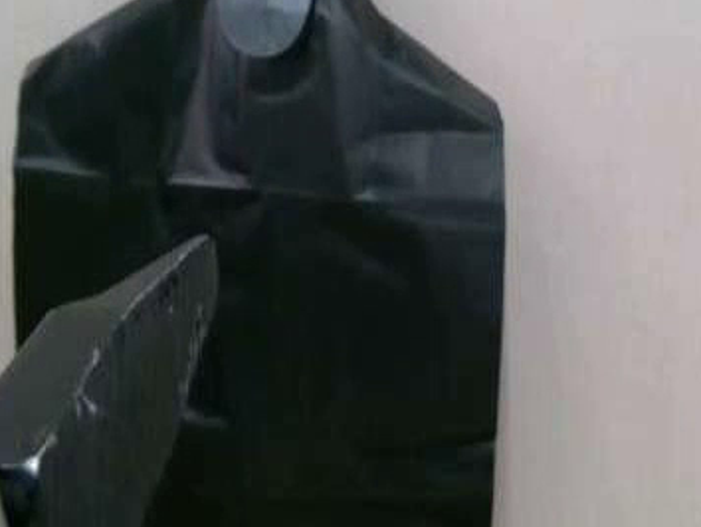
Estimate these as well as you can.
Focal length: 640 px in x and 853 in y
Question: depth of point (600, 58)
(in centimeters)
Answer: roughly 40.6 cm

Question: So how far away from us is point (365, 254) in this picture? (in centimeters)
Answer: roughly 37.8 cm

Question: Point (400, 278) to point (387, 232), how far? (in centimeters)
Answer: roughly 2.2 cm

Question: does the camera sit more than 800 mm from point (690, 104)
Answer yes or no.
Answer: no

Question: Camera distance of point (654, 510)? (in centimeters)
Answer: roughly 43.0 cm

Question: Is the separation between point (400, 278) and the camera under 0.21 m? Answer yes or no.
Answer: no

